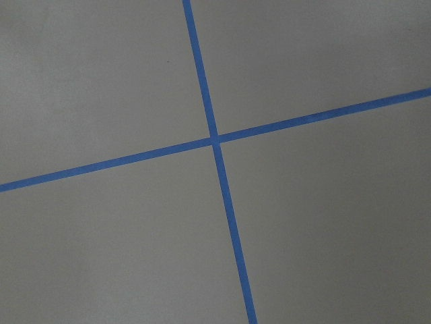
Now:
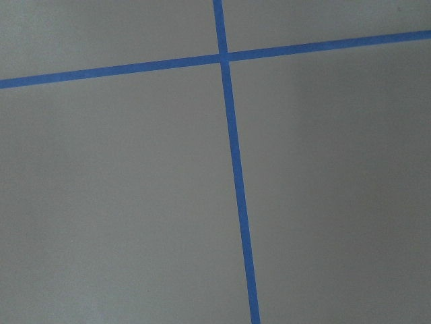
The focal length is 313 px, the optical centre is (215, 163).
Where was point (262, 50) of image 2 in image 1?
[249, 129]
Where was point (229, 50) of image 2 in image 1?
[219, 133]
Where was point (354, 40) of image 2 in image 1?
[335, 111]
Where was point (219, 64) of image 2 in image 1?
[211, 146]
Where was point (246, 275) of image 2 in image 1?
out of view
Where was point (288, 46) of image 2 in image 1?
[272, 124]
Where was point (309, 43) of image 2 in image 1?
[292, 118]
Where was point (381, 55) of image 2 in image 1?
[363, 122]
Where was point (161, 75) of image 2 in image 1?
[159, 161]
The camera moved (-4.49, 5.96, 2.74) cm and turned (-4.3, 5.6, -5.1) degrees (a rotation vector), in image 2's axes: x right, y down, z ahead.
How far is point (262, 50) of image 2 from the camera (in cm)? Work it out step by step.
In image 1: (249, 129)
Lens distortion: small
Without the rotation = (249, 129) rotated by (4.3, -5.6, 5.1) degrees = (222, 107)
Disparity in y = 107 - 50 = 57 px
Pixels from centre = 107 - 163 = -56 px
Depth = (focal length · move down - pixels from centre · move ahead) / disparity = (313 · 5.96 - (-56) · 2.74) / 57 = (1865.48 - (-153.44)) / 57 = 2018.92 / 57 = 35.4 cm
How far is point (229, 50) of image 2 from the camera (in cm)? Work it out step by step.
In image 1: (219, 133)
Lens distortion: small
Without the rotation = (219, 133) rotated by (4.3, -5.6, 5.1) degrees = (192, 108)
Disparity in y = 108 - 50 = 58 px
Pixels from centre = 108 - 163 = -55 px
Depth = (focal length · move down - pixels from centre · move ahead) / disparity = (313 · 5.96 - (-55) · 2.74) / 58 = (1865.48 - (-150.7)) / 58 = 2016.18 / 58 = 34.8 cm
